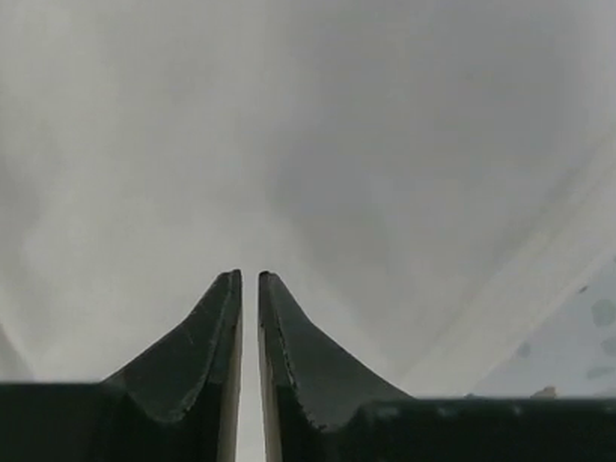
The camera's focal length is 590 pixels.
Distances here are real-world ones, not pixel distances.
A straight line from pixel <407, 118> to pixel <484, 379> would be 106mm long.
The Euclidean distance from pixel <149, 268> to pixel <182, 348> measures 106mm.
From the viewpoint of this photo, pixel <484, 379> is 213mm away.
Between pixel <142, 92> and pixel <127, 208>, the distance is 40mm.
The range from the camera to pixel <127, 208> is 178mm.
